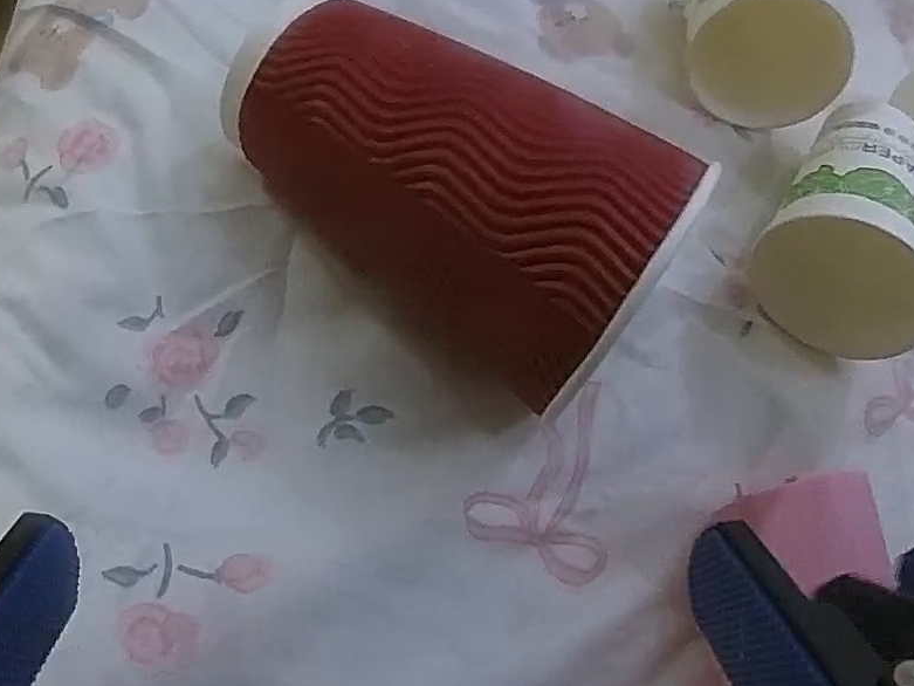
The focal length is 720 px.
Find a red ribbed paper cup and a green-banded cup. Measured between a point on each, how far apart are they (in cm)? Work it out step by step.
Red ribbed paper cup: pixel (459, 198), depth ≈ 16.7 cm
Green-banded cup: pixel (852, 258), depth ≈ 19.7 cm
Offset in the image plane ≈ 13.4 cm
Depth offset = 19.7 - 16.7 = 3.0 cm
Total distance = sqrt(offset in the image plane^2 + depth offset^2) = sqrt(13.4^2 + 3.0^2) = 13.7 cm
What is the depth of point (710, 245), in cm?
24.5
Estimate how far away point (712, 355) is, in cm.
23.1
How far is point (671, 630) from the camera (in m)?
0.196
